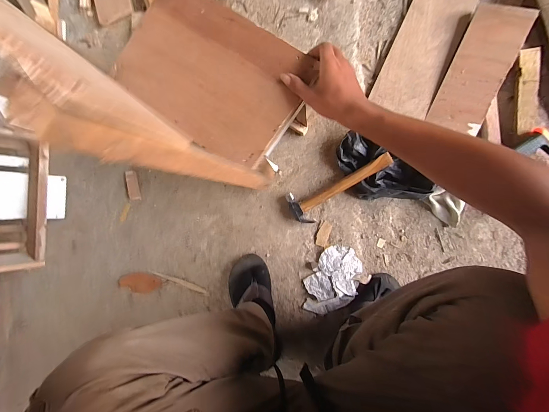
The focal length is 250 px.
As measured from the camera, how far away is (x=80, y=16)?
73.1cm

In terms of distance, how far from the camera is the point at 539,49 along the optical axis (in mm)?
515

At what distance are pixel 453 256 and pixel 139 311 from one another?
2.690 feet

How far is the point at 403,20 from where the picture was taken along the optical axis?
59.3 centimetres

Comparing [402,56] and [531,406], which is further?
[402,56]

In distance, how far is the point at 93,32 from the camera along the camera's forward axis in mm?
714

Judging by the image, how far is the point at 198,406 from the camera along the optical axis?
0.986 feet

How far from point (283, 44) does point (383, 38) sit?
329 mm

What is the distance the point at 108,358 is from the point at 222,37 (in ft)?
1.578

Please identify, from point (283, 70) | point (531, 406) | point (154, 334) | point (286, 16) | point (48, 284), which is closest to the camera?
point (531, 406)

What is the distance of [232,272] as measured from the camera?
65.4 cm

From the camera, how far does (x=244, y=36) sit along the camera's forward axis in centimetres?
43.1

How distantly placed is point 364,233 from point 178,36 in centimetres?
55.0

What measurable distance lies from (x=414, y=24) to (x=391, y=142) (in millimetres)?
443

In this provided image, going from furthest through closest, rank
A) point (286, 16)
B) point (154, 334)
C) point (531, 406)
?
point (286, 16)
point (154, 334)
point (531, 406)

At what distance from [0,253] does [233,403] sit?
727mm

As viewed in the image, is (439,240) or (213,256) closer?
(439,240)

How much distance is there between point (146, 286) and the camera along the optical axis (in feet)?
2.325

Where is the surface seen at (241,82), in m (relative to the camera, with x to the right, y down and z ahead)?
(-0.056, -0.207, 0.427)

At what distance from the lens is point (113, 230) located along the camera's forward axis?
72.5 cm

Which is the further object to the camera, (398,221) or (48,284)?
(48,284)

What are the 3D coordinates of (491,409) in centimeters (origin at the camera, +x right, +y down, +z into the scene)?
(18.6, 17.5, 21.9)

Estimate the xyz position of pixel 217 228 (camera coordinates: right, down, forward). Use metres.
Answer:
(-0.149, 0.061, 0.673)
